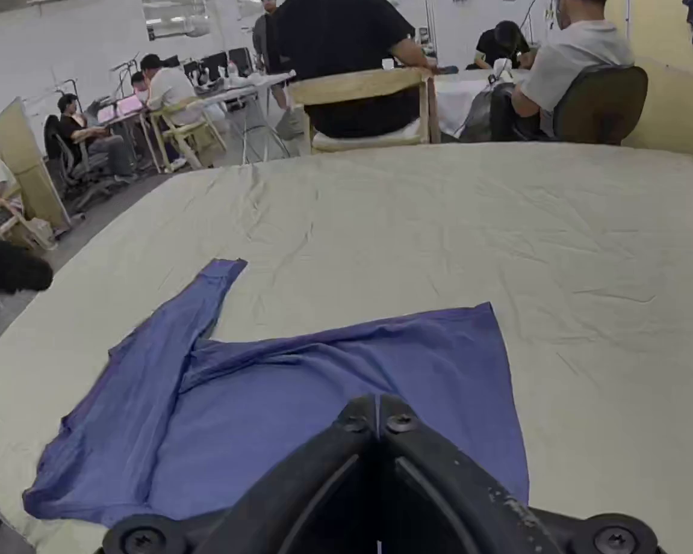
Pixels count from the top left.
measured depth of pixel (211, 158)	3.284 m.
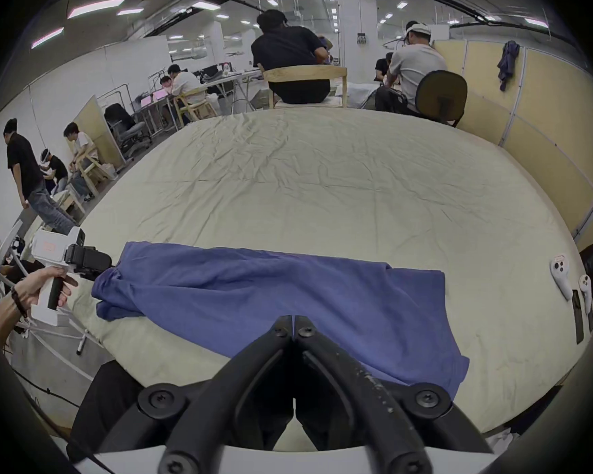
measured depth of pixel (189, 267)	0.280 m.
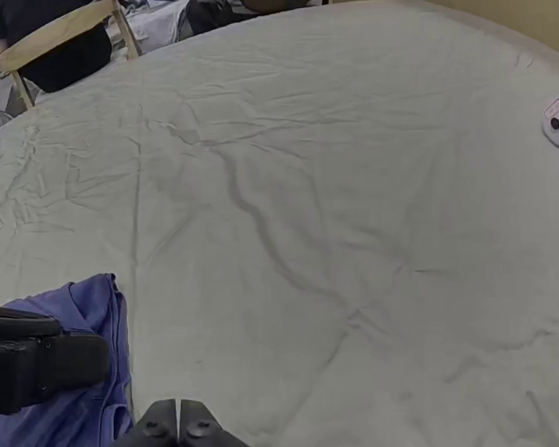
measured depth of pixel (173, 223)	0.316 m.
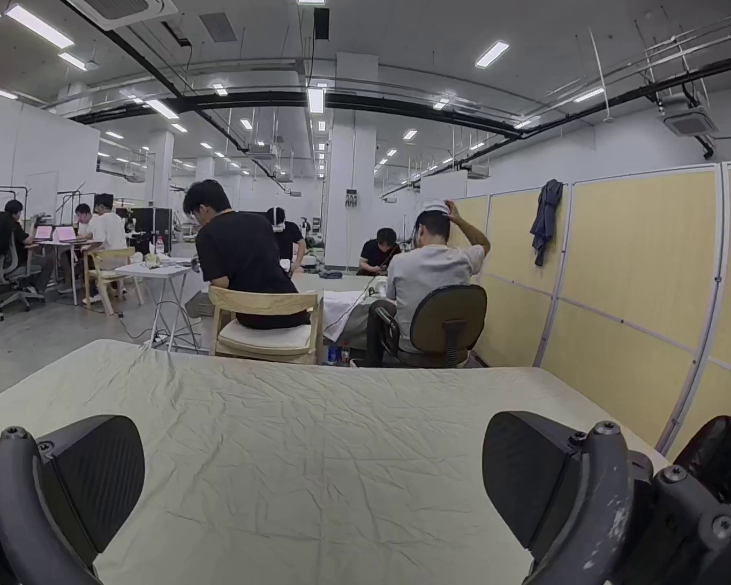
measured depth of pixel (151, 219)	5.270 m.
